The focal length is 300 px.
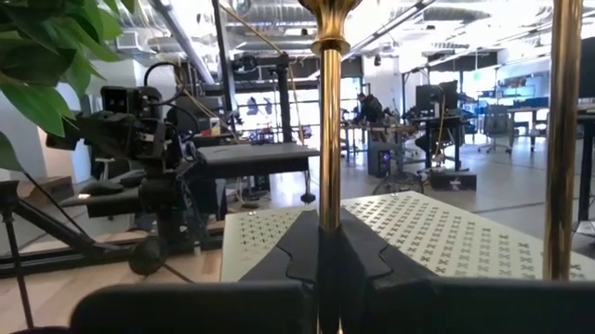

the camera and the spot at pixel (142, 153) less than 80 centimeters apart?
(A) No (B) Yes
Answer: (B)
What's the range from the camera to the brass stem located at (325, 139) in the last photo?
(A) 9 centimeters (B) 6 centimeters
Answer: (A)
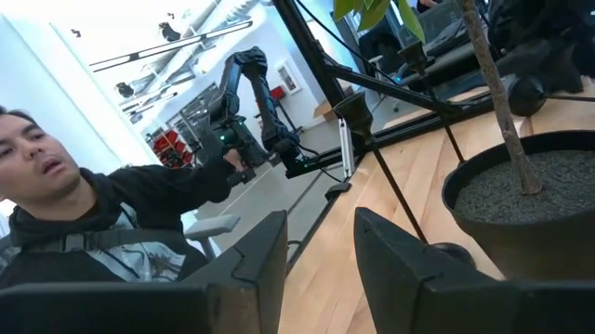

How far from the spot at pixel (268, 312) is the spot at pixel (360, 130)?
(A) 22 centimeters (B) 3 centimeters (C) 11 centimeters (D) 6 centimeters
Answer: (A)
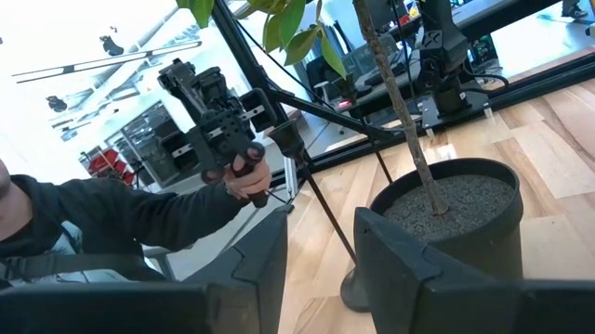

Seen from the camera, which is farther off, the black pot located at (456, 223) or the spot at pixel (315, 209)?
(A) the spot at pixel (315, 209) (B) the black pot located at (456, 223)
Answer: (A)
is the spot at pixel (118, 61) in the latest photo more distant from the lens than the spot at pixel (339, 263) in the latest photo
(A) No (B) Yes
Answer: (B)
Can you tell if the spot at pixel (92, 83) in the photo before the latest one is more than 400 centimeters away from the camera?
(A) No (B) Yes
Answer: (A)
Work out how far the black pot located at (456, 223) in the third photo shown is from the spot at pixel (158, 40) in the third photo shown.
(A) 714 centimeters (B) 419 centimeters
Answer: (B)
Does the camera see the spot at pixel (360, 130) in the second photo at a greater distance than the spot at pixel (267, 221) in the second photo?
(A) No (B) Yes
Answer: (B)
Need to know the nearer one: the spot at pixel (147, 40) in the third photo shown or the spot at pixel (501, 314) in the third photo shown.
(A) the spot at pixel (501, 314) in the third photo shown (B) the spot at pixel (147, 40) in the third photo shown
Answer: (A)
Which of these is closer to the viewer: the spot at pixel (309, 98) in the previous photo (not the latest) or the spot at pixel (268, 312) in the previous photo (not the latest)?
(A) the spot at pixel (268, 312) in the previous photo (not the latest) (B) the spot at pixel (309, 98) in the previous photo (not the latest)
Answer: (A)
